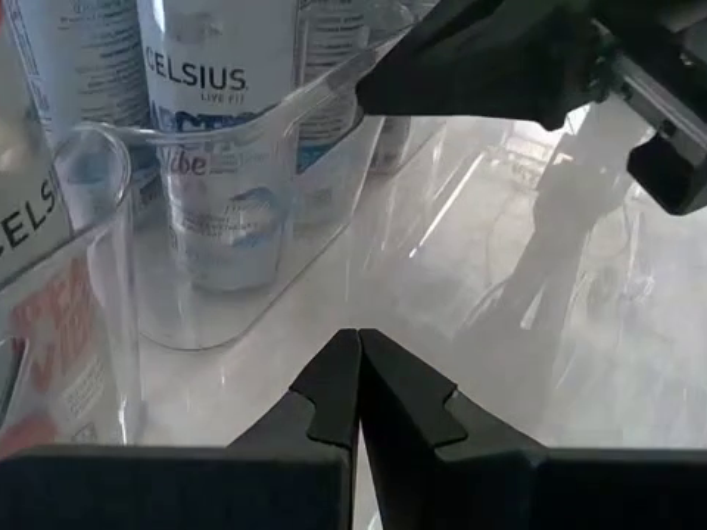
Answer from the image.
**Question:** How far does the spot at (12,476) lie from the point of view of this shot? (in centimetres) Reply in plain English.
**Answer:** From the lens, the spot at (12,476) is about 3.3 centimetres away.

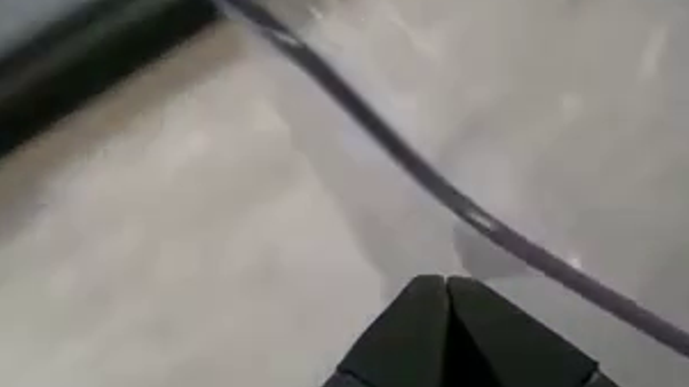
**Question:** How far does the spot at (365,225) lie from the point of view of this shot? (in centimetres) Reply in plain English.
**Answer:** From the lens, the spot at (365,225) is about 19.2 centimetres away.

